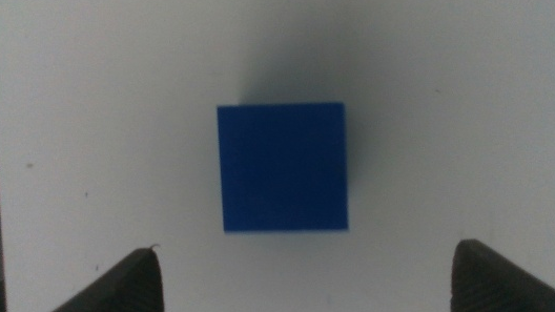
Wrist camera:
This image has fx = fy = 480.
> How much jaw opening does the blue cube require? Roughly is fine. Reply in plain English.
About 51 mm, judging by the image.
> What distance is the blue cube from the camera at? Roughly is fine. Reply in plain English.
Maybe 187 mm.
